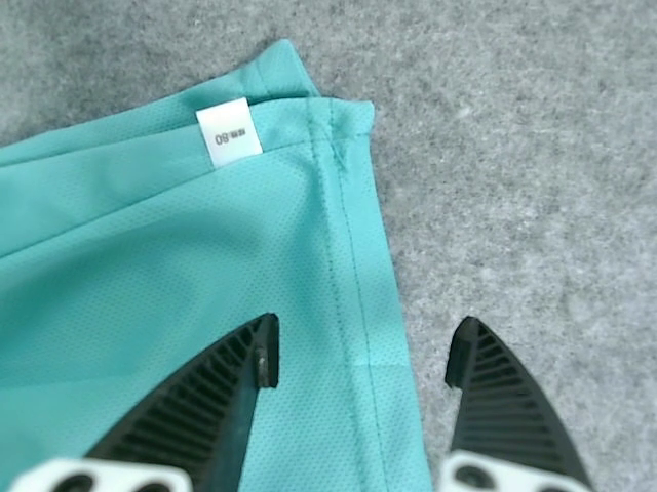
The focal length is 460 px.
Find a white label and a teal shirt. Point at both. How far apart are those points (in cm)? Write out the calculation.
White label: at (227, 123), depth ≈ 15.5 cm
Teal shirt: at (140, 250), depth ≈ 15.6 cm
Gap in the image plane ≈ 5.2 cm
Depth gap = 15.6 - 15.5 = 0.1 cm
Total distance = √(gap in the image plane² + depth gap²) = √(5.2² + 0.1²) = 5.2 cm
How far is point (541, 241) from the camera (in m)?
0.152
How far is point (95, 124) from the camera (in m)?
0.157
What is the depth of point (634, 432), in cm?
14.6
